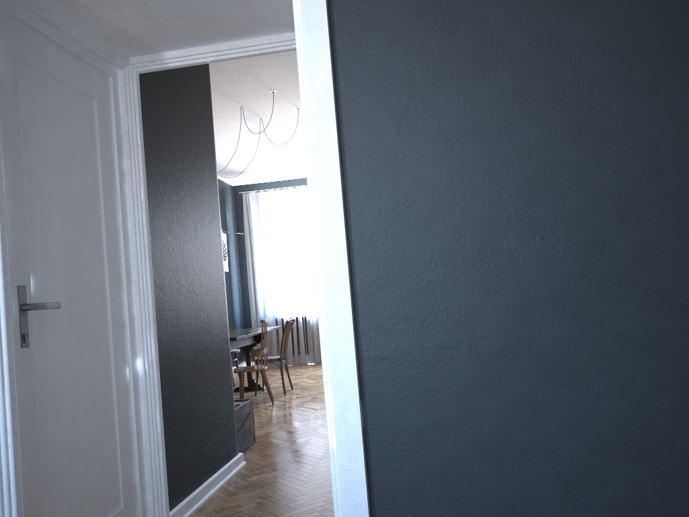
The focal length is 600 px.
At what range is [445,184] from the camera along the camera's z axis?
162 cm

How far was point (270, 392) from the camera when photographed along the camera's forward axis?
5.99 m

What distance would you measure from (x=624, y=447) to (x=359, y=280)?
2.65ft

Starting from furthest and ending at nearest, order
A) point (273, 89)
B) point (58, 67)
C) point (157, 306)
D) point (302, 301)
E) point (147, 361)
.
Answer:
1. point (302, 301)
2. point (273, 89)
3. point (157, 306)
4. point (147, 361)
5. point (58, 67)

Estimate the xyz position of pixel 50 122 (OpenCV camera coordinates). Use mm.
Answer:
(-1124, -557, 2278)

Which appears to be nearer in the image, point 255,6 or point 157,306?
point 255,6

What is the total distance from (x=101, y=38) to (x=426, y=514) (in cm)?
227

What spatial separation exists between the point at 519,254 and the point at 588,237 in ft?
0.59

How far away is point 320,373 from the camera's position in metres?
8.02

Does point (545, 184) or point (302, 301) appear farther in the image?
point (302, 301)

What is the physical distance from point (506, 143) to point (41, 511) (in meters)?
1.92

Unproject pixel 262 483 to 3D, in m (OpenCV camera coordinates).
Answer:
(-0.47, 1.25, 3.46)

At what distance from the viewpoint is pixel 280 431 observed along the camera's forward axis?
187 inches

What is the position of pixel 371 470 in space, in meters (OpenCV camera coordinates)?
(0.07, 0.55, 1.63)

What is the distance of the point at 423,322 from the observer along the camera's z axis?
5.31 feet

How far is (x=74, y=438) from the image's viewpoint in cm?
225

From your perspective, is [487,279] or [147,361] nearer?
[487,279]

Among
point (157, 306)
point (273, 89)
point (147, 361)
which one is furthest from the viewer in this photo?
point (273, 89)

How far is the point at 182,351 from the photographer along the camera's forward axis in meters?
3.17

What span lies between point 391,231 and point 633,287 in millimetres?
642

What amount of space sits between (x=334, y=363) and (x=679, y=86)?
45.3 inches

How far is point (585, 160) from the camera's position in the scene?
156 centimetres

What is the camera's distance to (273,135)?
7133mm
